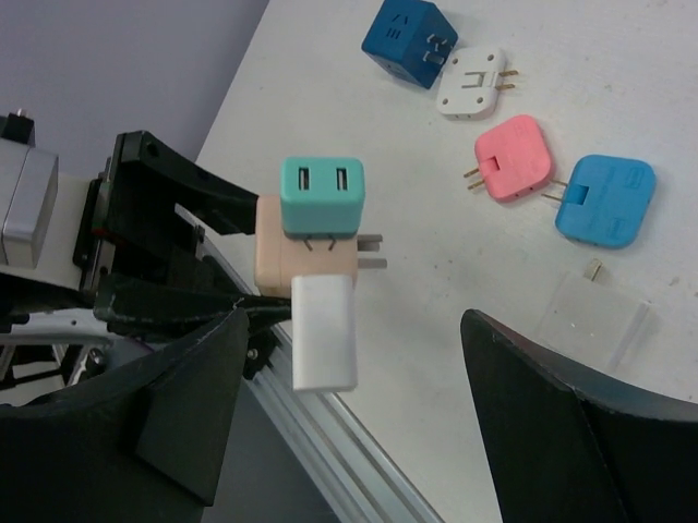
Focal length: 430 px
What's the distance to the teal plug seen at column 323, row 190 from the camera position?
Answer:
The depth is 0.20 m.
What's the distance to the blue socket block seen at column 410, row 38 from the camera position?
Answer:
The depth is 0.39 m.
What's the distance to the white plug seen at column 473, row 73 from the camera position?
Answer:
The depth is 0.39 m.
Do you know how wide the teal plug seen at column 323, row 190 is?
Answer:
I'd say 0.04 m.
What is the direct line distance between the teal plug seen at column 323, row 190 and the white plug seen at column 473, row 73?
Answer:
I'd say 0.27 m.
